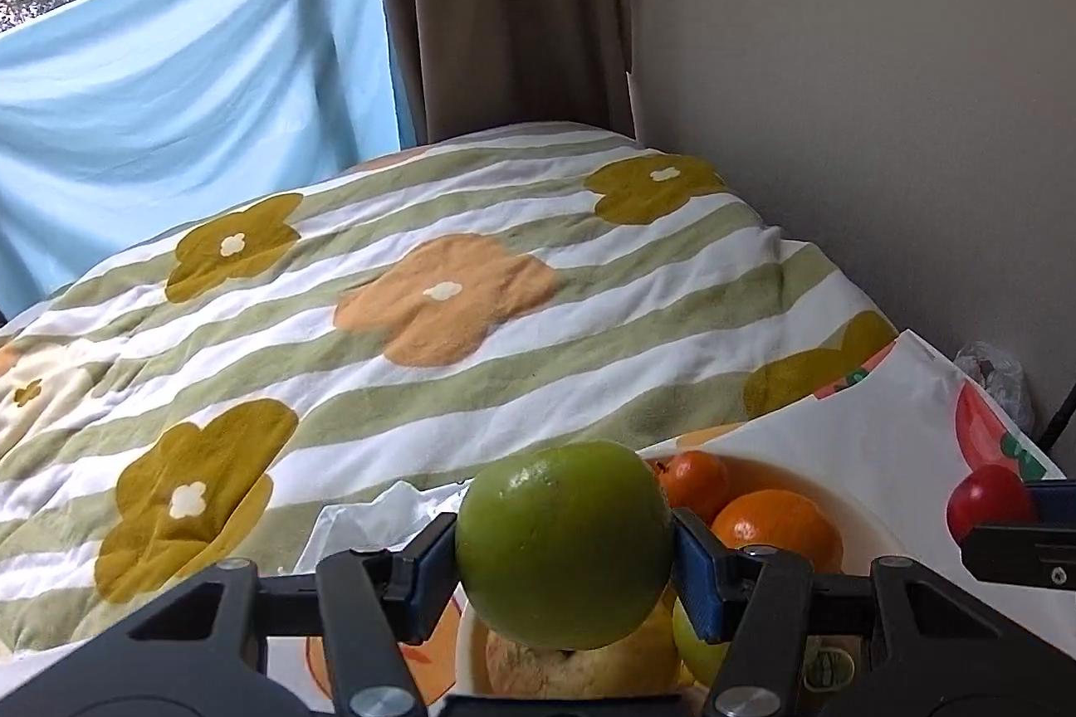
After releasing the small red tomato @ x=992, y=493, which way in the camera image should the wrist move to get to the green fruit @ x=564, y=534, left or right? Left
If the green fruit @ x=564, y=534 and the small red tomato @ x=992, y=493 were swept rightward together in the camera's view, which of the small red tomato @ x=992, y=493 or the green fruit @ x=564, y=534 would be at the back, liable to be bumped from behind? The green fruit
